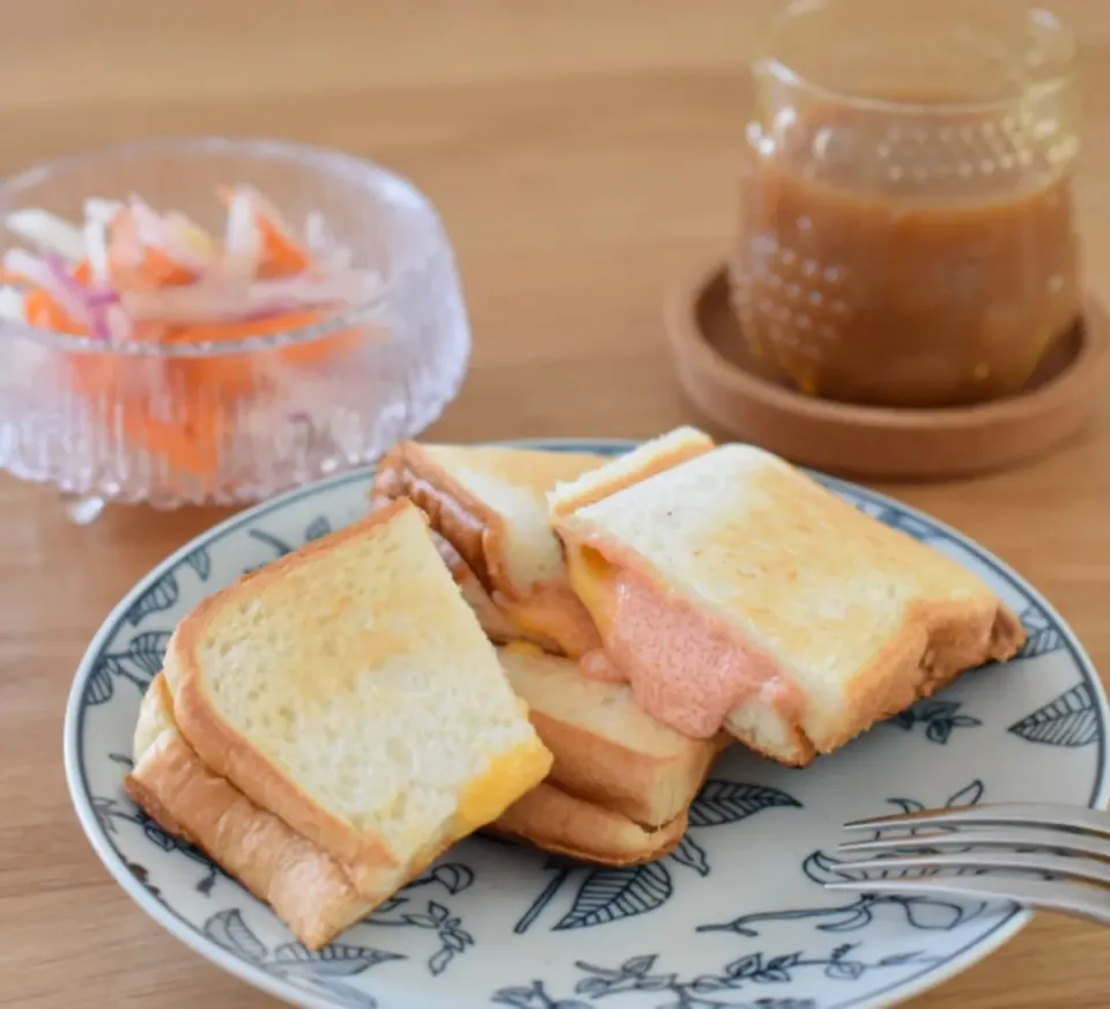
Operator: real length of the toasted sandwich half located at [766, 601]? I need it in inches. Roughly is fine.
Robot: 4
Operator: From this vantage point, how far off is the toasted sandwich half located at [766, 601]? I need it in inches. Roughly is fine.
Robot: 16
